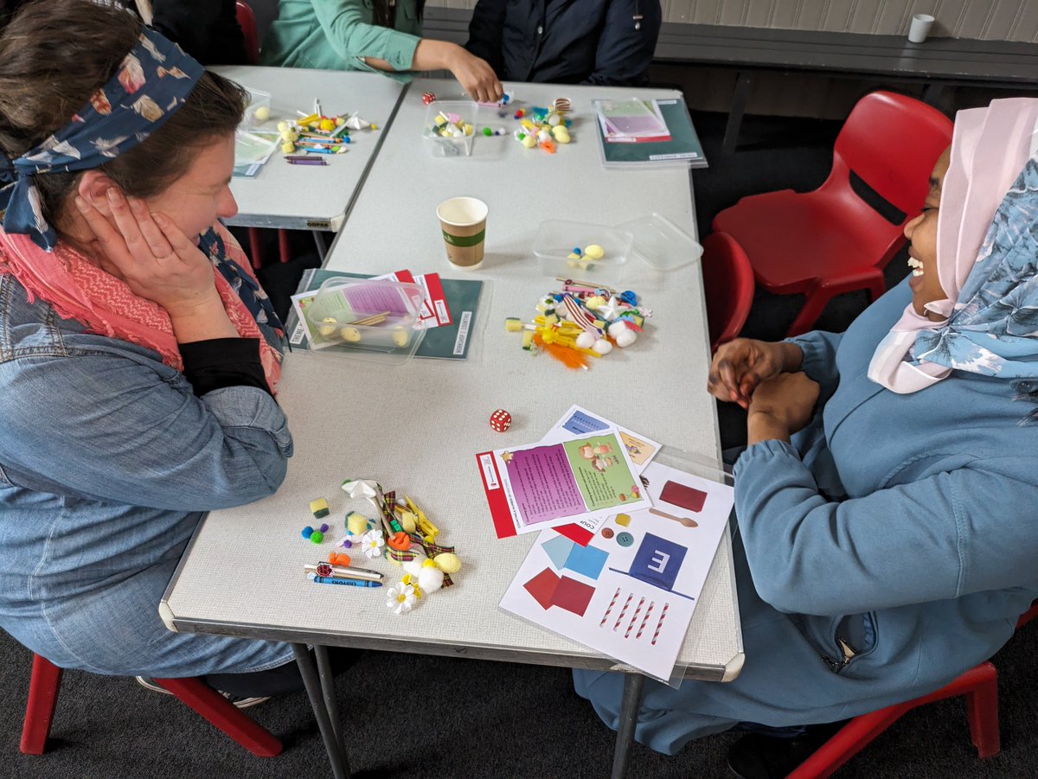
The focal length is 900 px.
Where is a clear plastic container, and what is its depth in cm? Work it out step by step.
Pixel: (367, 318)
Edge pixels: (305, 312), (425, 331)
Apparent size = sqrt((425 - 305)**2 + (331 - 312)**2) = 121 px
True size ~ 17.6 cm
Depth = focal length * true size / apparent size = 900 * 17.6 / 121 = 130.9 cm
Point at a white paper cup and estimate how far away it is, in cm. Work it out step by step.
Pixel: (463, 230)
Edge pixels: (460, 197), (467, 270)
Apparent size = sqrt((467 - 460)**2 + (270 - 197)**2) = 73 px
True size ~ 11.3 cm
Depth = focal length * true size / apparent size = 900 * 11.3 / 73 = 139.3 cm
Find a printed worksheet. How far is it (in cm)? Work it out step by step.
Pixel: (629, 572)
Edge pixels: (548, 628), (733, 500)
Apparent size = sqrt((733 - 548)**2 + (628 - 500)**2) = 225 px
True size ~ 25.9 cm
Depth = focal length * true size / apparent size = 900 * 25.9 / 225 = 103.6 cm
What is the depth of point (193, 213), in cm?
104.0
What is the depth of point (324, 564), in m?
1.04
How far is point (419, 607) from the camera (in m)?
1.01
